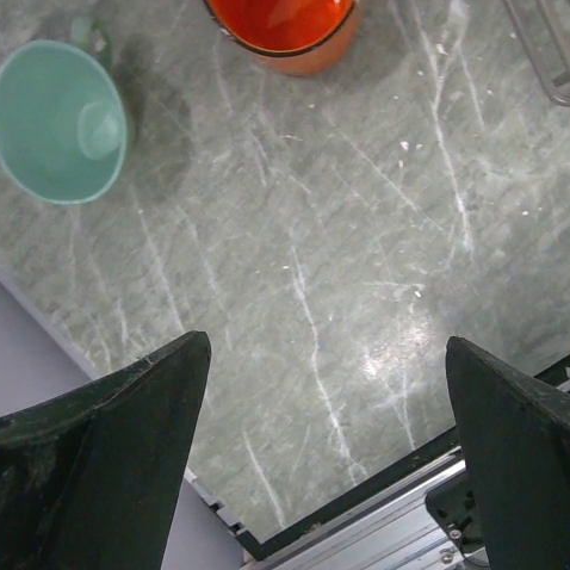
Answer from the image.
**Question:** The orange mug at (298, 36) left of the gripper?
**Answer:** yes

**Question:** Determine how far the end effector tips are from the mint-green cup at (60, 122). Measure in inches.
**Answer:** I estimate 11.5 in.

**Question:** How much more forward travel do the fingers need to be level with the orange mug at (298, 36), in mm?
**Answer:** About 250 mm.

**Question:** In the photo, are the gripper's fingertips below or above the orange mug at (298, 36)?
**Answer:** In the photo, the gripper's fingertips are below the orange mug at (298, 36).

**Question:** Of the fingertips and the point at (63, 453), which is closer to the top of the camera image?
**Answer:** The fingertips are nearer the top of the camera image than the point at (63, 453).

